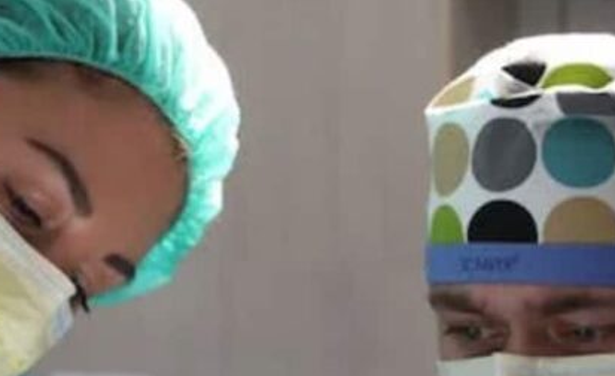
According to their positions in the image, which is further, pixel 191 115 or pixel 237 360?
pixel 237 360

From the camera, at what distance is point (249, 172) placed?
255cm

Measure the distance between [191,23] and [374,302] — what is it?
0.94 meters

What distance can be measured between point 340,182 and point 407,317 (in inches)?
7.5

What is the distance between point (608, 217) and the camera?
1.53 meters

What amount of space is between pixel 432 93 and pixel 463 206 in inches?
35.3

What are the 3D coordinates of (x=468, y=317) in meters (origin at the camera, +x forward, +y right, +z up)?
(1.57, 0.13, -0.10)

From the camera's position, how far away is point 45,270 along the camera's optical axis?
1.50 meters

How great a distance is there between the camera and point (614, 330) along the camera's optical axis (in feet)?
5.04

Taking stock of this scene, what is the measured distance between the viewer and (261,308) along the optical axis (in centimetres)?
256

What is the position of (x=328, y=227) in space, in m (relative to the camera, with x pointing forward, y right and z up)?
(2.52, 0.03, -0.05)

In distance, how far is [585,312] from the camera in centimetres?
152

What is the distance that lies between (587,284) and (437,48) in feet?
3.15

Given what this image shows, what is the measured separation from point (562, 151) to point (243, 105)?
3.44 feet

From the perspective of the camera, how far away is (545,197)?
1535 millimetres

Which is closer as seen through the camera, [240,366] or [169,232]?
[169,232]

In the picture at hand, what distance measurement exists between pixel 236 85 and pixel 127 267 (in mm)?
995

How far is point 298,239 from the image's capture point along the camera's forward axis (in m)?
2.54

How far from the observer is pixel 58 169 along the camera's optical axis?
1.50 metres

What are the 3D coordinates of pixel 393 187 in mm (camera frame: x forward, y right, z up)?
(2489, 108, 1)

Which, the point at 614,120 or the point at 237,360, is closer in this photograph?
the point at 614,120
